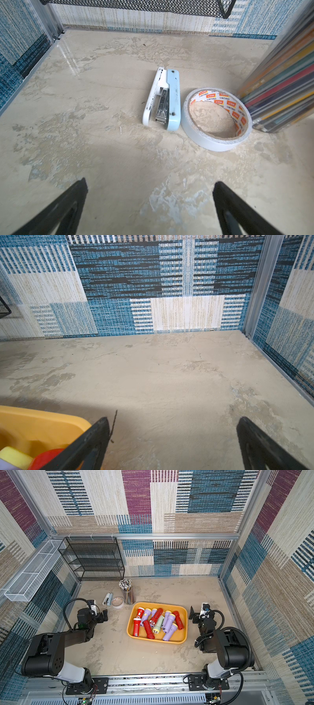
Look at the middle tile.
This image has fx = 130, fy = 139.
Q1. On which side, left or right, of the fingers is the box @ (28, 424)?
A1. Left!

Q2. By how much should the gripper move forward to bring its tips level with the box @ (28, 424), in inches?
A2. 1.7 in ahead.

